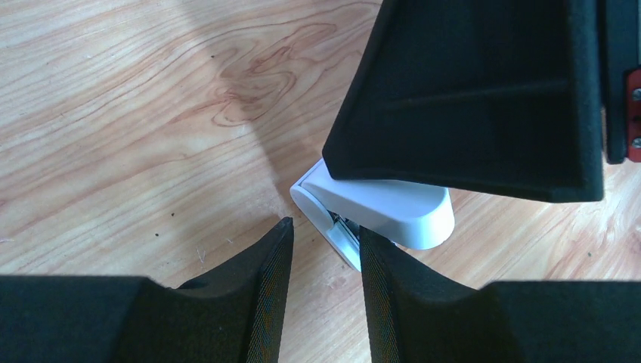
Q: What is the separation between the fingertips and the small white stapler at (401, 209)?
(A) 3.0 inches (B) 6.6 inches (C) 4.5 inches (D) 2.1 inches
A: (D) 2.1 inches
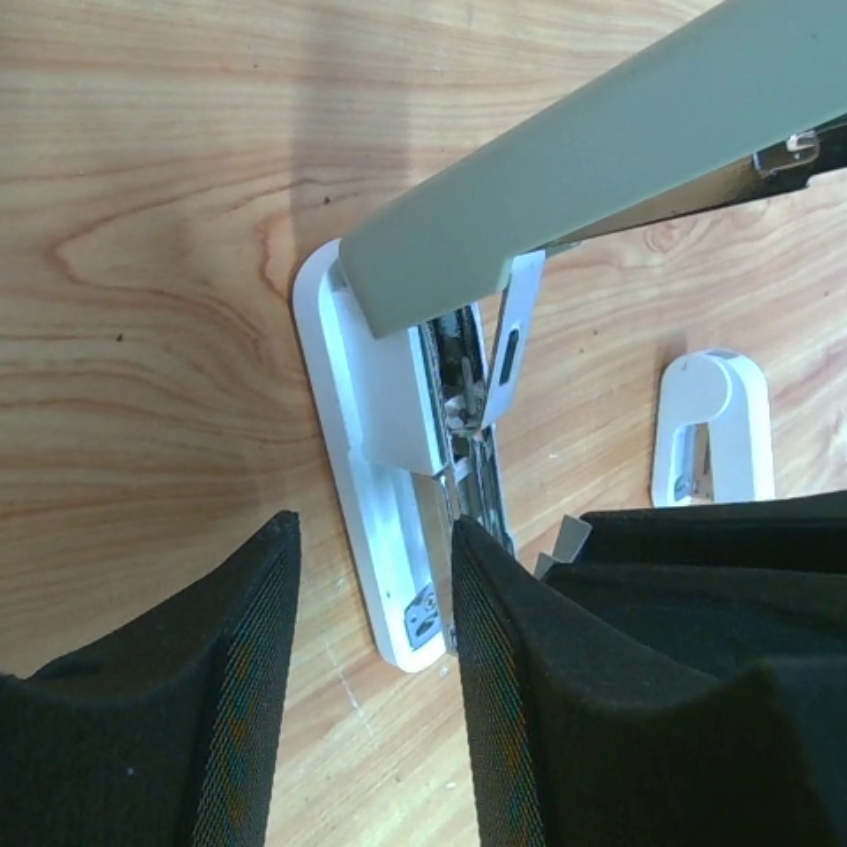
Q: What is the separation between the fingertips and the stapler at (775, 97)?
(A) 2.2 inches (B) 3.9 inches
A: (B) 3.9 inches
